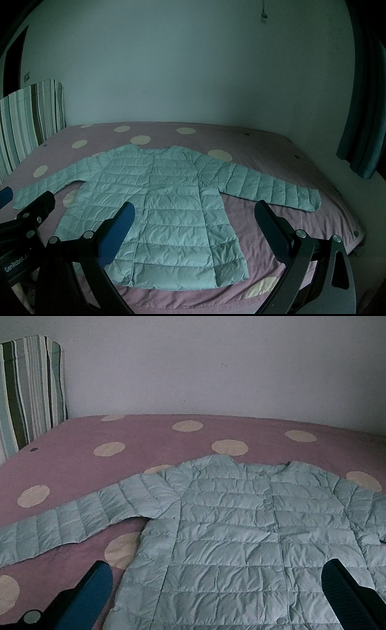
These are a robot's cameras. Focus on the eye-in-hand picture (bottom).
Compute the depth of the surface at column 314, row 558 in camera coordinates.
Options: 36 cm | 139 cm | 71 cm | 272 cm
36 cm
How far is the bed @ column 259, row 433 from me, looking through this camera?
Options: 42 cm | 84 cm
84 cm
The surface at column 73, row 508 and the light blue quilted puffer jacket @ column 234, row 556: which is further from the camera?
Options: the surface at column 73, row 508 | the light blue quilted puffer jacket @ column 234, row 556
the surface at column 73, row 508
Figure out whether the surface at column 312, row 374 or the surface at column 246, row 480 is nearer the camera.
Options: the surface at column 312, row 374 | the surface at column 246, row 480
the surface at column 246, row 480
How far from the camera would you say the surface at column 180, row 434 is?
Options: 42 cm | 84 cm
84 cm
